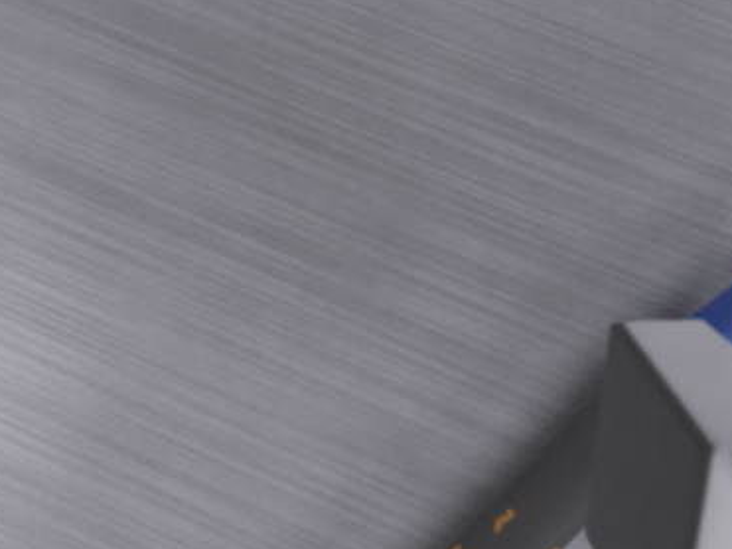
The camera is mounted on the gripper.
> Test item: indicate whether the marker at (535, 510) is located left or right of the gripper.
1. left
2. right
2
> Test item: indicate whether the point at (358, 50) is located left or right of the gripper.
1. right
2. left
1
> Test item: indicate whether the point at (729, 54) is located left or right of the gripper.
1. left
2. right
2
